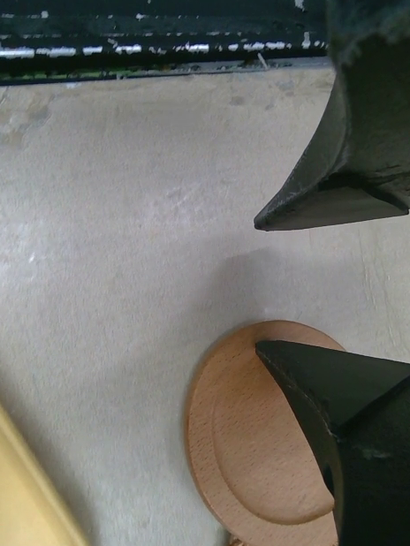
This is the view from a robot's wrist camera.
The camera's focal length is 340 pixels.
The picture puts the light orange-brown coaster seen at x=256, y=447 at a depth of 14 cm.
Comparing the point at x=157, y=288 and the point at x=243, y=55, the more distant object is the point at x=243, y=55.
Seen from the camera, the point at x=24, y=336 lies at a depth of 13 cm.
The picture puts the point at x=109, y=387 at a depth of 14 cm.
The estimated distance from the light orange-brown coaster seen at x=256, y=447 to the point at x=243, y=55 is 21 cm.
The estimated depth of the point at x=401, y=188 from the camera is 8 cm.
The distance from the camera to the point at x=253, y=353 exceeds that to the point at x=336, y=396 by 7 cm.
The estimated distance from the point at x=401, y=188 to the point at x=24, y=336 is 14 cm.
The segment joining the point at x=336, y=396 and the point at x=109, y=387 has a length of 9 cm.
